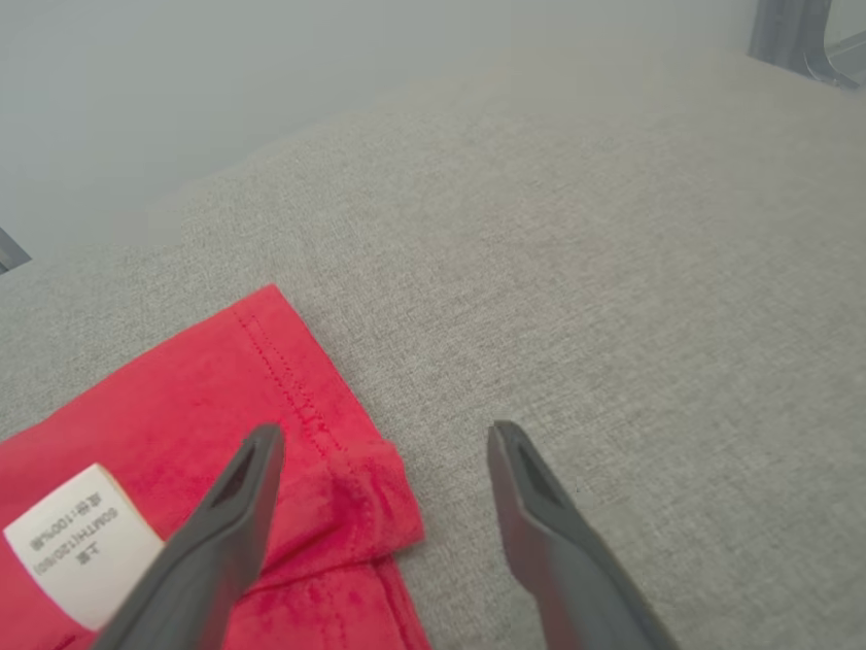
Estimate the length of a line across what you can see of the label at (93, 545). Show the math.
True size ≈ 2.5 cm
Endpoints: (40, 587), (138, 510)
Size in pixels = √((138 − 40)² + (587 − 510)²) = 125 px
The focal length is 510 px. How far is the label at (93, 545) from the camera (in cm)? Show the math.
Depth = focal length × true size ÷ size in pixels = 510 × 2.5 ÷ 125 = 10.2 cm
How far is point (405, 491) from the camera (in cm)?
12.5
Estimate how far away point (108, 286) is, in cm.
24.3
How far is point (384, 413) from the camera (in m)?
0.15
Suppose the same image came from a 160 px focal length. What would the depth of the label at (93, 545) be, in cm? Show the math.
Depth = focal length × true size ÷ size in pixels = 160 × 2.5 ÷ 125 = 3.2 cm
